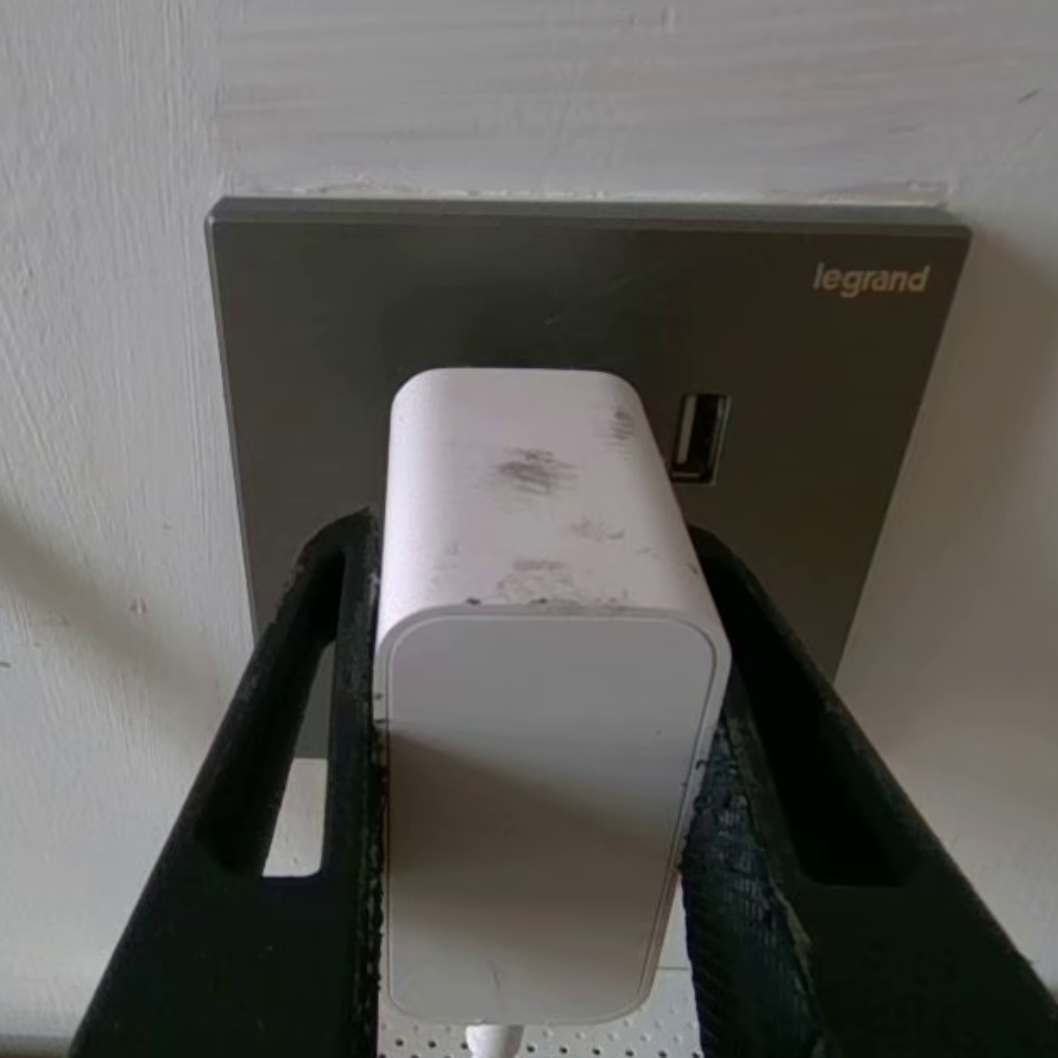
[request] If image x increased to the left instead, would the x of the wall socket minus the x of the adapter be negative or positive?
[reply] negative
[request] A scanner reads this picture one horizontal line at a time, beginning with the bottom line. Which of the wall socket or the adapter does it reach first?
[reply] the adapter
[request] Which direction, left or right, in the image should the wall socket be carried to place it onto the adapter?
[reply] left
